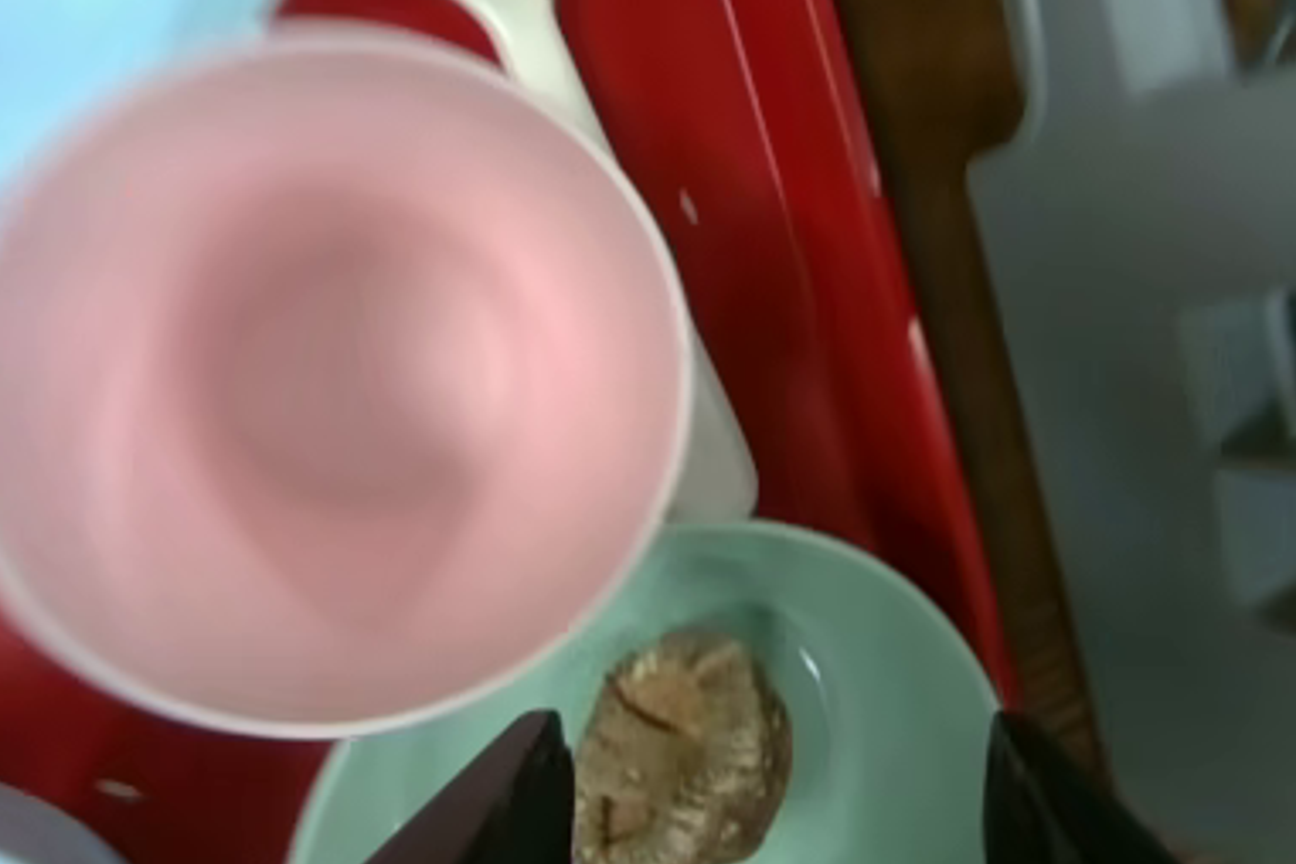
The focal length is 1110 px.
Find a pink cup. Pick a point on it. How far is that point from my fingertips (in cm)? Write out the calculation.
Where the fingertips would meet: pixel (776, 767), depth: about 9.5 cm
Pink cup: pixel (304, 355), depth: about 18.5 cm
Ahead = object depth - fingertip depth = 18.5 - 9.5 = 9.0 cm
Right of the fingertips: about -8.0 cm
Down from the fingertips: about -3.7 cm
Distance = sqrt(ahead^2 + right^2 + down^2) = sqrt(9.0^2 + (-8.0)^2 + (-3.7)^2) = 12.6 cm
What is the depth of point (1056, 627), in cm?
25.0
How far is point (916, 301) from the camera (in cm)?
23.6
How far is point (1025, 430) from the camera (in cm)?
24.6
